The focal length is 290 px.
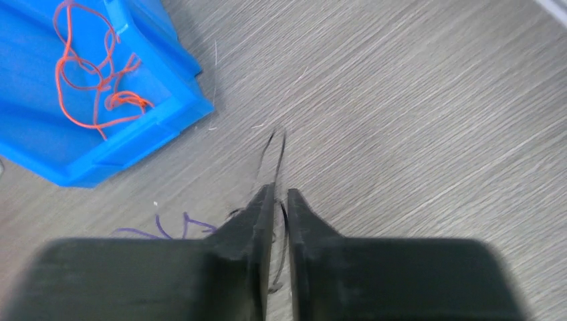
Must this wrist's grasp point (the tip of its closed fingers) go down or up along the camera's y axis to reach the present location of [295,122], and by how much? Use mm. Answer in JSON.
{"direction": "up", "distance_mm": 52}

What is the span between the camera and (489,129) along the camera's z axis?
0.722 feet

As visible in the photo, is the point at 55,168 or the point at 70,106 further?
the point at 70,106

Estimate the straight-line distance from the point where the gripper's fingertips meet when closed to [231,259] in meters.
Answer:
0.106

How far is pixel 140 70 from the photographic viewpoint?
32.0 cm

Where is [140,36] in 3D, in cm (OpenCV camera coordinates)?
(-9.8, -8.5, 19.6)

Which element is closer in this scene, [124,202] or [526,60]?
[526,60]

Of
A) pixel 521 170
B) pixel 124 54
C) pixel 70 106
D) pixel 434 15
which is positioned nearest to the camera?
pixel 521 170

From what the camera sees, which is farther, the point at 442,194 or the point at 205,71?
the point at 205,71

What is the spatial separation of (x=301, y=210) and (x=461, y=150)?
176 mm

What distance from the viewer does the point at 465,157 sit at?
0.222 m

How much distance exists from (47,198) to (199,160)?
0.204m

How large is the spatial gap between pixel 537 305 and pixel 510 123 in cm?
12.9

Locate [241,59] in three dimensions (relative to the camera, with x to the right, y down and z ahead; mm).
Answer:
(-44, -102, 290)

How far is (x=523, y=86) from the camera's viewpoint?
0.218m

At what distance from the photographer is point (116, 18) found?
0.192m

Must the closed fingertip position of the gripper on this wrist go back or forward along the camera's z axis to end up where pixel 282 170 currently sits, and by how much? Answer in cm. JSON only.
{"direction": "forward", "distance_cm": 11.1}

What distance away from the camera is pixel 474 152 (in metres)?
0.220

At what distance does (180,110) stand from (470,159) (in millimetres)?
233

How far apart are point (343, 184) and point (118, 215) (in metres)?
0.236

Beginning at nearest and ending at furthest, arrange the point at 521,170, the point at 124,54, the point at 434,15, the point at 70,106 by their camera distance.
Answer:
1. the point at 521,170
2. the point at 434,15
3. the point at 70,106
4. the point at 124,54

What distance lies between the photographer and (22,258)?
1.081 ft

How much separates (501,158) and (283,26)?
0.722ft

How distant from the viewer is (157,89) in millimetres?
309

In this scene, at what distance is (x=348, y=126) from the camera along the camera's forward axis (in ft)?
0.821

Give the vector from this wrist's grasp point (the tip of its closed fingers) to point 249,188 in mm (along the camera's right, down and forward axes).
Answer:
(-30, 8, 118)

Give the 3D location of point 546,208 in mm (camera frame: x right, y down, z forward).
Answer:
(185, 33, 203)
